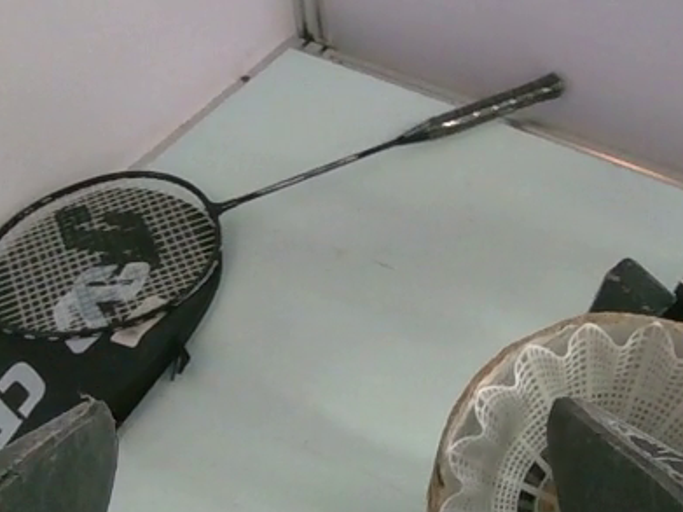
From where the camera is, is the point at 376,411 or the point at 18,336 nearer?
the point at 376,411

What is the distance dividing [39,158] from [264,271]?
10.29 inches

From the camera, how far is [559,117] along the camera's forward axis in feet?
2.919

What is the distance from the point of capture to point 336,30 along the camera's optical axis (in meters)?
1.023

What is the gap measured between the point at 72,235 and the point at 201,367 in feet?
0.687

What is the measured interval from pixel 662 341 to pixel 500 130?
73.1 cm

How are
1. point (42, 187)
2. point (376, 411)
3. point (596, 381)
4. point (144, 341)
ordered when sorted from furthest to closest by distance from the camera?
point (42, 187) → point (144, 341) → point (376, 411) → point (596, 381)

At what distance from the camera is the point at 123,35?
31.52 inches

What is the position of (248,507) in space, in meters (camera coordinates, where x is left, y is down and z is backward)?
(0.072, 0.197, -0.572)

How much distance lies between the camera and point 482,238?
74.2 centimetres

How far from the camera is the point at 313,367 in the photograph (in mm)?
656

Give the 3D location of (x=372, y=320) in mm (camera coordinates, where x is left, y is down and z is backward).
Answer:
(-29, 60, -685)

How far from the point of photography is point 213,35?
0.910 meters

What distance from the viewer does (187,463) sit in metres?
0.601

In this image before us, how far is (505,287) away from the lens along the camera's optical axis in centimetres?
70.0

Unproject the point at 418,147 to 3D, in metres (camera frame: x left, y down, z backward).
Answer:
(-0.084, -0.117, -0.838)

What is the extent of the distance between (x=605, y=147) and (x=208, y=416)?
1.781 ft

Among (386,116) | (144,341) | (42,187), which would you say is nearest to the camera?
(144,341)

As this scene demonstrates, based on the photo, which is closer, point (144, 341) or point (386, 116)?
point (144, 341)

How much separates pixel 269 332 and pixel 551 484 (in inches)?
21.77

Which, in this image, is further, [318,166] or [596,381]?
[318,166]

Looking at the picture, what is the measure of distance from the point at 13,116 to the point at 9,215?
10.3 cm

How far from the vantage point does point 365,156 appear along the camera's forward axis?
0.834 metres
